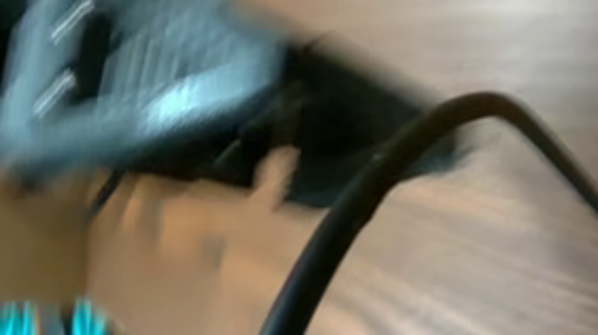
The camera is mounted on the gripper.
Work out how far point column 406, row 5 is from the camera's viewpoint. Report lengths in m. 0.476 m
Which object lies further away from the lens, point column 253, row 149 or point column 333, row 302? point column 333, row 302
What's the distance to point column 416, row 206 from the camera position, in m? 0.474 m
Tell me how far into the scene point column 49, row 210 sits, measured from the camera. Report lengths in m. 0.881 m
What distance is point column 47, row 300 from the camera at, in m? 0.899 m
